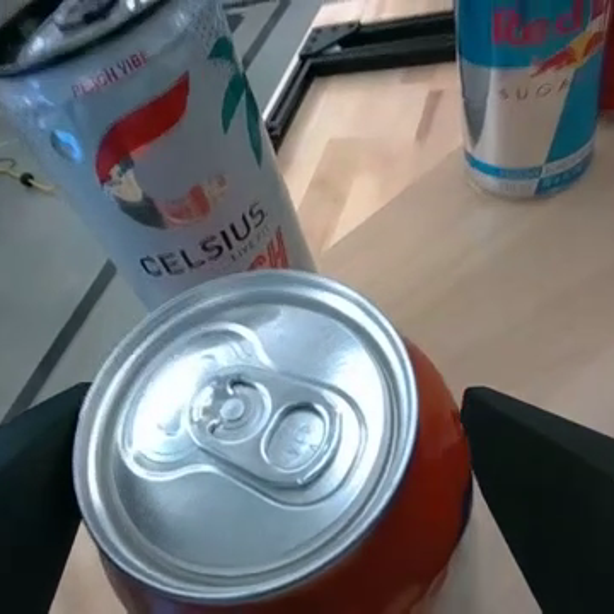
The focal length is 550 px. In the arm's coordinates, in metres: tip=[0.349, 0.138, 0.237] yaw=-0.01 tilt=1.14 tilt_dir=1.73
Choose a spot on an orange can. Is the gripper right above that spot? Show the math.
Orange can: pixel (270, 452)
Where the gripper would land: (284, 408)
Offset right in the picture ≈ 0.003 m
Offset up in the picture ≈ -0.022 m
Picture right, in the arm's axes = (cos(yaw), sin(yaw)) = (cos(-0.01), sin(-0.01)) = (1.000, -0.010)
Picture up, in the arm's axes = (-sin(yaw), cos(yaw)) = (0.010, 1.000)
Move = offset right * picture right + offset up * picture up = 0.003 * (1.000, -0.010) + (-0.022) * (0.010, 1.000) = (0.003, -0.022) m
New position = tip + move = (0.349, 0.138) + (0.003, -0.022) = (0.352, 0.116) m
Distance to move = sqrt(0.003^2 + (-0.022)^2) = 0.022 m
Lined up (within 0.02 m)? 0.022 >= 0.02, so no
